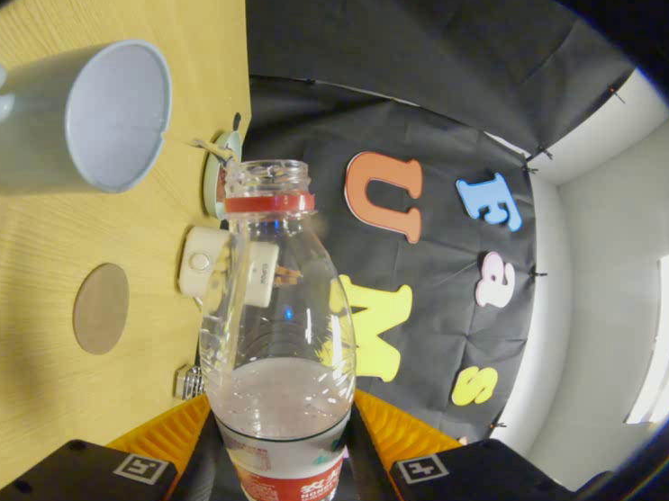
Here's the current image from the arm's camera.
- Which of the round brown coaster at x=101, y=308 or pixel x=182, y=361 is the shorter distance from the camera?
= round brown coaster at x=101, y=308
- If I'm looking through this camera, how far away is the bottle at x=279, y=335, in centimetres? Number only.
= 9.0
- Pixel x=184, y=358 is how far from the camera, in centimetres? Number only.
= 47.7
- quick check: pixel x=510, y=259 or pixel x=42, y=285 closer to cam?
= pixel x=42, y=285
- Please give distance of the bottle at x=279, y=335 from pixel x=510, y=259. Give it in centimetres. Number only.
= 138.8
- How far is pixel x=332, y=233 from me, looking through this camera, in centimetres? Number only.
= 90.4
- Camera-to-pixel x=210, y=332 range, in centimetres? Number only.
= 9.4
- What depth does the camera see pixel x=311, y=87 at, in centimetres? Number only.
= 97.3
